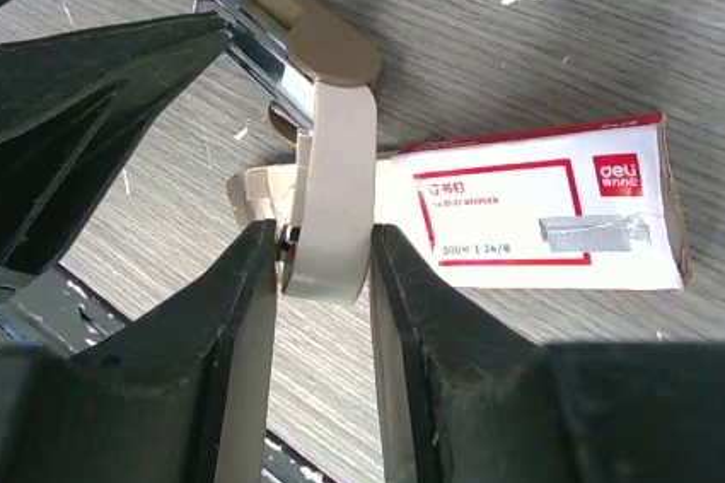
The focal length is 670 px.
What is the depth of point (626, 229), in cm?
15.0
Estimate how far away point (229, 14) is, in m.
0.19
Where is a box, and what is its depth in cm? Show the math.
Pixel: (565, 209)
Edge pixels: (518, 133), (538, 287)
Span in the image = √((538 − 518)² + (287 − 133)²) = 155 px
Physical span ≈ 4.0 cm
Depth = focal length × physical span / span in the image = 670 × 4.0 / 155 = 17.3 cm
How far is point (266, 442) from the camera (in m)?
0.27
